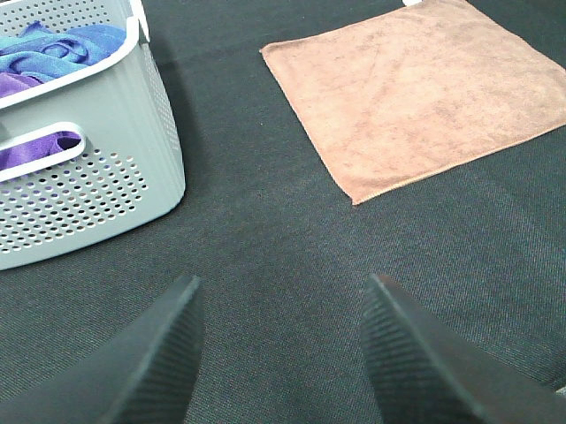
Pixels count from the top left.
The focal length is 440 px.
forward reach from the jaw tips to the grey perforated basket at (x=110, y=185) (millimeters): 271
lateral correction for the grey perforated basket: left
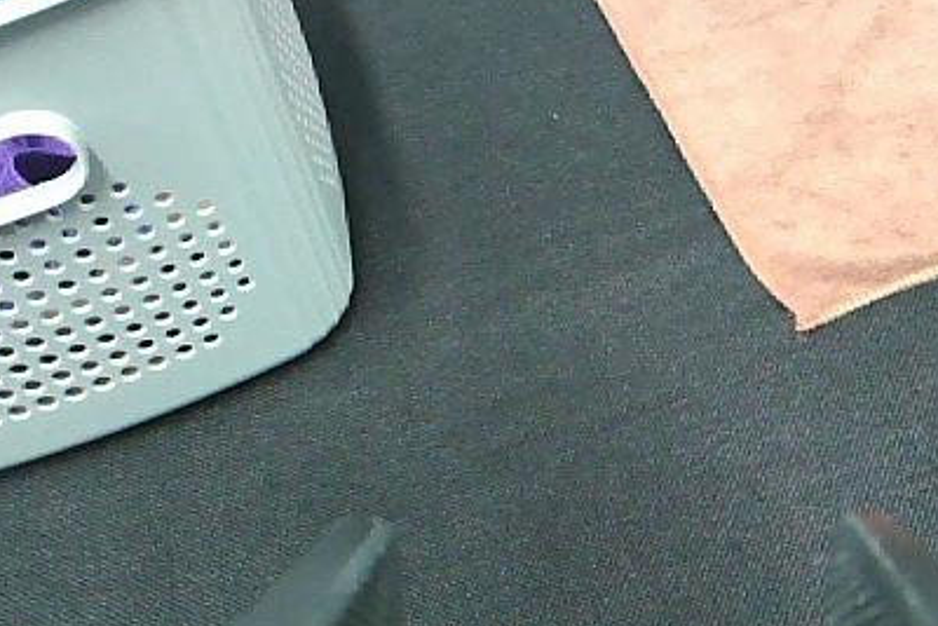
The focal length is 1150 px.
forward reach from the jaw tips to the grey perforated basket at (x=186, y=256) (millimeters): 273
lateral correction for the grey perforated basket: left
